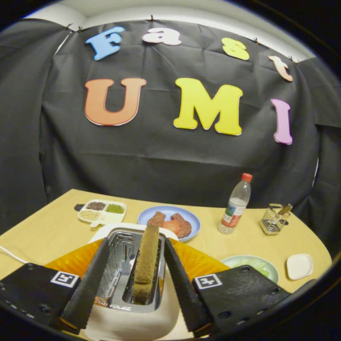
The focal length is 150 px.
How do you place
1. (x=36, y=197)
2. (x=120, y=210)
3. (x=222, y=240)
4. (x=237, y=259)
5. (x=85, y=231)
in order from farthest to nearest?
(x=36, y=197) > (x=120, y=210) > (x=222, y=240) > (x=85, y=231) > (x=237, y=259)

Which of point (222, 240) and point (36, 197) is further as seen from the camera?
point (36, 197)

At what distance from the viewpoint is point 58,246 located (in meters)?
0.266

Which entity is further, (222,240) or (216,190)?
(216,190)

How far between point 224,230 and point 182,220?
0.153 meters

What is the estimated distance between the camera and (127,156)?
27.85 inches

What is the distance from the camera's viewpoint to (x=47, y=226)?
0.327 meters

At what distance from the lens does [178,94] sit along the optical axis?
2.204 feet

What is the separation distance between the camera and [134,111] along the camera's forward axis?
26.44 inches

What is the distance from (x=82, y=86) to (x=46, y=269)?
2.900ft

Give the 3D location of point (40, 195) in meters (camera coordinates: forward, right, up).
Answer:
(0.589, -0.691, -0.158)

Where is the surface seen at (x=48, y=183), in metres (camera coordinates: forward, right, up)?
(0.640, -0.668, -0.084)

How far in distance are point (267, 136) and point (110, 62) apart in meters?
0.998

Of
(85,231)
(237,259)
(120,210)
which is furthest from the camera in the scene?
(120,210)

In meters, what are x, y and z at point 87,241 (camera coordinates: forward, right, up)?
(0.328, -0.218, -0.225)

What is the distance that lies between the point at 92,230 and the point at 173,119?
2.084ft

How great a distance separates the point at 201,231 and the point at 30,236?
549 mm

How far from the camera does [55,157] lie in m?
0.626

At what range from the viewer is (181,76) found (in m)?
0.646

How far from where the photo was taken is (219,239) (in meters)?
0.433

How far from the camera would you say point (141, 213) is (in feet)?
1.613

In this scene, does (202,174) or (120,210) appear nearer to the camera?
(120,210)

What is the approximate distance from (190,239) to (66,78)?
1.024m
